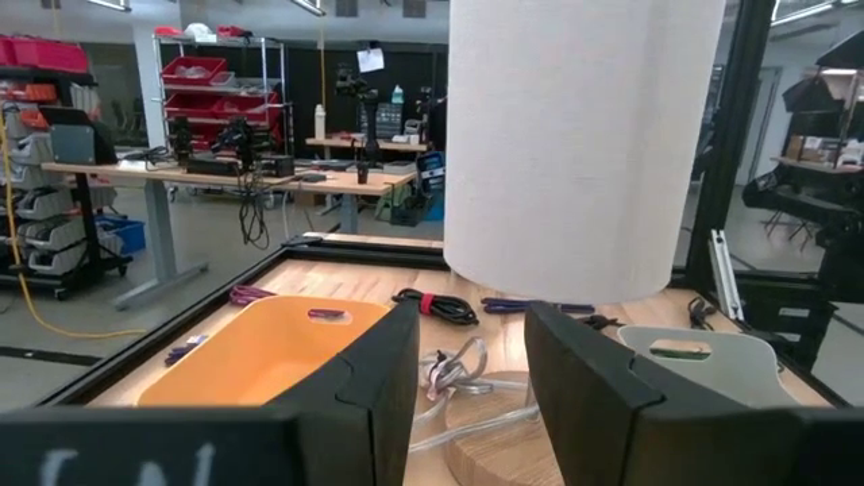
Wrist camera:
**Sideways adjustment for the orange bin near [258, 343]? Round it. Spell it out.**
left: nineteen centimetres

**How far forward along the gripper's axis does the orange bin near [258, 343] sit relative to the gripper's fingertips? Round it. Spell it out.**
twenty-eight centimetres

